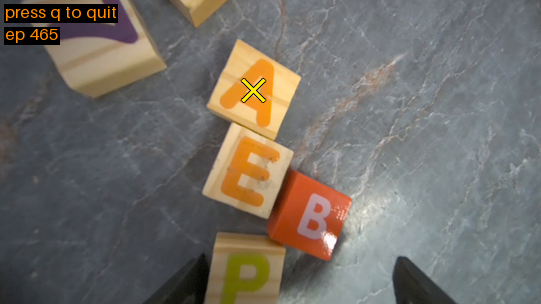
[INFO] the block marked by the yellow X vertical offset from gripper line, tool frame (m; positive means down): -0.07
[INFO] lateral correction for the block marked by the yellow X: left
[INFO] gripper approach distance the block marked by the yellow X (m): 0.03
